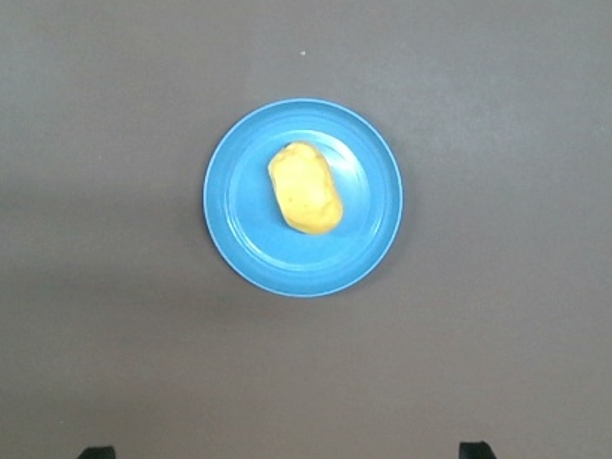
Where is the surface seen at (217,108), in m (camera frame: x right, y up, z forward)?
(-0.088, 0.121, 0.587)

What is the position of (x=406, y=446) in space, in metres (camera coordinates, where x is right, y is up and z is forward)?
(0.110, -0.237, 0.623)

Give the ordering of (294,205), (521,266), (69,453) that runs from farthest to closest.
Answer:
(69,453), (521,266), (294,205)

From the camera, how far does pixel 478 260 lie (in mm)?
596

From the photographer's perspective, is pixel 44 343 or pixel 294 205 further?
pixel 44 343

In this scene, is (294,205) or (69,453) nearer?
(294,205)

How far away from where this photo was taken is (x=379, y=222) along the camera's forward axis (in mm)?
583

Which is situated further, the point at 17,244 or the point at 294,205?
the point at 17,244

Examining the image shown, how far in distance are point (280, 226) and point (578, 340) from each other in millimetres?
338

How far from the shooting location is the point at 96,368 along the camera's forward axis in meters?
0.625

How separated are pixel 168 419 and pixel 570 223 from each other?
475mm

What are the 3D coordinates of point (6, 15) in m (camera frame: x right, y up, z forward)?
(-0.294, 0.211, 0.582)

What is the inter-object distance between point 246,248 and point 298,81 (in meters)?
0.176

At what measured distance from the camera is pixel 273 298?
609 mm

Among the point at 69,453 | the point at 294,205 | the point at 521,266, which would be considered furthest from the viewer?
the point at 69,453

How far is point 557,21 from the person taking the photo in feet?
1.847

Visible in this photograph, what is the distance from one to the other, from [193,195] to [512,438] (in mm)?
431

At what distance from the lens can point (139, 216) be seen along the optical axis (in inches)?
23.77

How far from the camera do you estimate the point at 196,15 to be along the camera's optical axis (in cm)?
57.6

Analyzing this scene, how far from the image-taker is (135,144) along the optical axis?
59.4 cm

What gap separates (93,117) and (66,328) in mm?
224

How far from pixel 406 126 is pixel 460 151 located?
61 mm

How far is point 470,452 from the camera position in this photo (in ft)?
0.455
